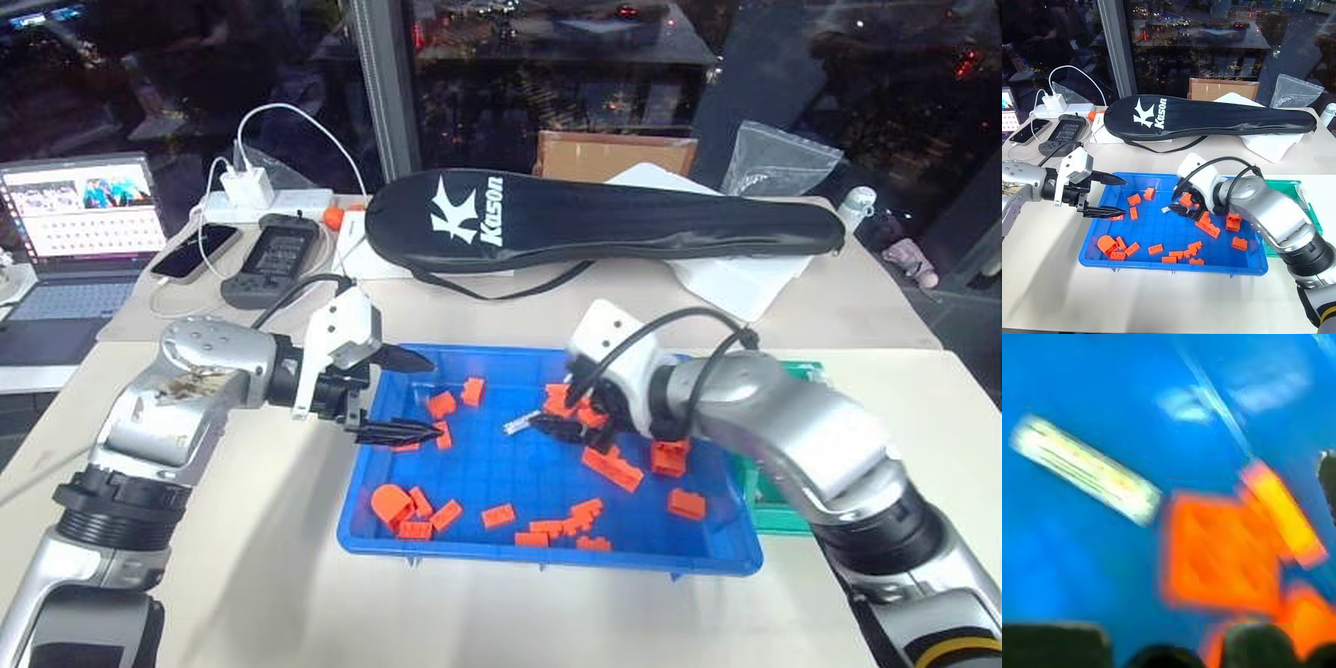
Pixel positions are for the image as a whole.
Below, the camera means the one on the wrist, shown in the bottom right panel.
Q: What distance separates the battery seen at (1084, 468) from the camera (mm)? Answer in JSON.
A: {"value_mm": 187}
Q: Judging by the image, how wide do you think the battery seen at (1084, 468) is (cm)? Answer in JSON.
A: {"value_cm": 1.4}
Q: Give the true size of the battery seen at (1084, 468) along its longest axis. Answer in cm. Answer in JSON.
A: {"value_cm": 5.4}
